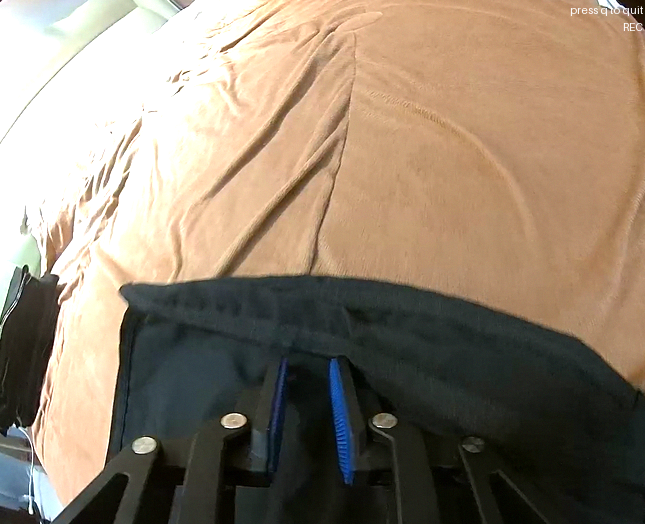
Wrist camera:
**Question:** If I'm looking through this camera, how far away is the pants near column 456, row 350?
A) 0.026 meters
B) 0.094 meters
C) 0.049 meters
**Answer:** B) 0.094 meters

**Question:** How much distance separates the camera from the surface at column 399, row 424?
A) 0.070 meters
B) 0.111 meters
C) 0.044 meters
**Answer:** A) 0.070 meters

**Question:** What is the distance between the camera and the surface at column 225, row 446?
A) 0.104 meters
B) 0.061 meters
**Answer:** B) 0.061 meters

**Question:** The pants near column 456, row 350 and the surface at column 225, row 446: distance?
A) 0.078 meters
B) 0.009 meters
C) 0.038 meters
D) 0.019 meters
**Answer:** A) 0.078 meters

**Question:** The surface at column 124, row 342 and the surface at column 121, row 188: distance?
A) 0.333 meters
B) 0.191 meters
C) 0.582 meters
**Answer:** A) 0.333 meters

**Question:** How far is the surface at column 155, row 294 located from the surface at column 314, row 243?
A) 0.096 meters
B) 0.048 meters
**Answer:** A) 0.096 meters

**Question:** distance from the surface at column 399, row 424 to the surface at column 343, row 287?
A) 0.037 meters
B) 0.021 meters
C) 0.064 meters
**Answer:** C) 0.064 meters

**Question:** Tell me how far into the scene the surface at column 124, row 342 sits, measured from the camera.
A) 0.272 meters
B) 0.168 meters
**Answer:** B) 0.168 meters

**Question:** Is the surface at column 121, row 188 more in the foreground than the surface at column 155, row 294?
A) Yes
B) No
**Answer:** B) No

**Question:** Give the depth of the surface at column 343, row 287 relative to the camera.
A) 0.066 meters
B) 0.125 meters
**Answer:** B) 0.125 meters

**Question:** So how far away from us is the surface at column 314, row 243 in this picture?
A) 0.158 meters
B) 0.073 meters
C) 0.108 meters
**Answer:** A) 0.158 meters

